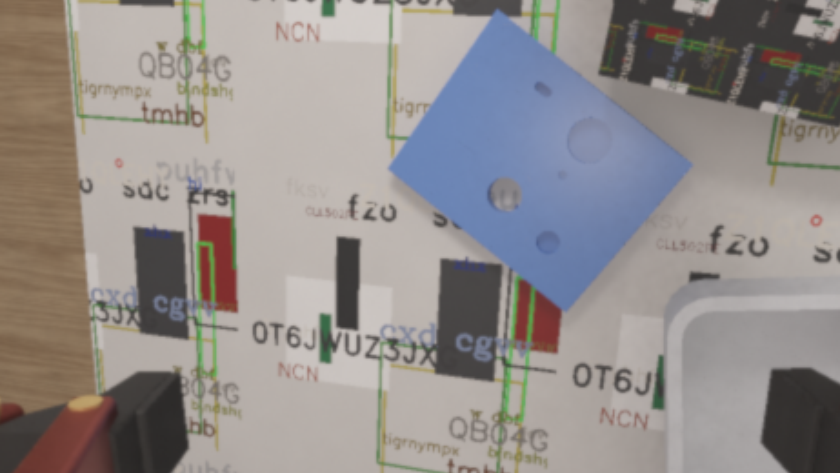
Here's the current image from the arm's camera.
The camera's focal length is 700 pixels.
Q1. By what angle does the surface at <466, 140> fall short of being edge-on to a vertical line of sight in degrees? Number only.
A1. 90

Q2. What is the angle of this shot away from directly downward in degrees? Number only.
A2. 19

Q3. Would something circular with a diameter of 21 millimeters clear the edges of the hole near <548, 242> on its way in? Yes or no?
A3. no

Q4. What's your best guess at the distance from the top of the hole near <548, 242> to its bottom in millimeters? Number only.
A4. 6

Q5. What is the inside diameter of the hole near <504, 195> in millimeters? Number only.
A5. 22

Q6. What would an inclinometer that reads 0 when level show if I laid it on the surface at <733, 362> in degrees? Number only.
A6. 0

